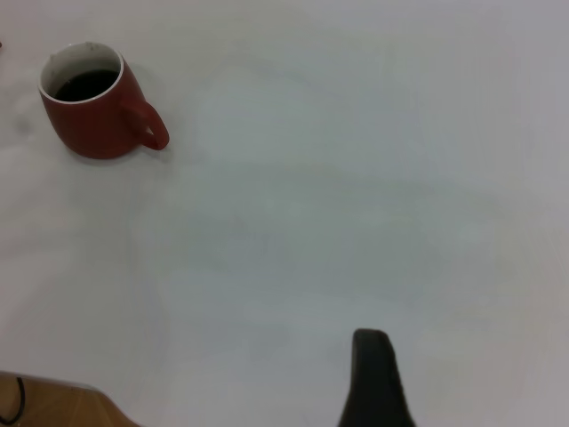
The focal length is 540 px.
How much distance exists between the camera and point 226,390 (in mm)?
464

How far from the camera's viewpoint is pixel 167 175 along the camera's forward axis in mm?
571

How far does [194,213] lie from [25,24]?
1.163 feet

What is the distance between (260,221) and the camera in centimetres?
54.4

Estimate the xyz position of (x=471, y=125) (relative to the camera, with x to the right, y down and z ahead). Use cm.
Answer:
(21.2, -10.2, 60.3)

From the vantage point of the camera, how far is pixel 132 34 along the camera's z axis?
2.200 feet

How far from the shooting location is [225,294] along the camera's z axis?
0.506 meters

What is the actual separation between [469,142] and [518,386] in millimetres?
259

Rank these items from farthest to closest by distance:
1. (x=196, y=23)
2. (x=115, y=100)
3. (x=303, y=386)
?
1. (x=196, y=23)
2. (x=115, y=100)
3. (x=303, y=386)

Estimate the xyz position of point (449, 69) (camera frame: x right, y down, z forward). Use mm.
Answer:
(200, -175, 644)

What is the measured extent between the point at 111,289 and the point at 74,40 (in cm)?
33.7

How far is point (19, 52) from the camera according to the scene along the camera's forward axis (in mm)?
655

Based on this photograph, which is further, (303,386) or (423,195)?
(423,195)

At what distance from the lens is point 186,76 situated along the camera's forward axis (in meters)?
0.638

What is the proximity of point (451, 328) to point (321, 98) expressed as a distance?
292 mm

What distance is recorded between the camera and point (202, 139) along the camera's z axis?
1.948ft

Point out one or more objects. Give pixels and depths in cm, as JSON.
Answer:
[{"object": "brown strip", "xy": [53, 406], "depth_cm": 46.2}, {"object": "cup", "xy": [88, 116], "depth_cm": 51.9}]

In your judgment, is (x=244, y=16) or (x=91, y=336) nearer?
(x=91, y=336)
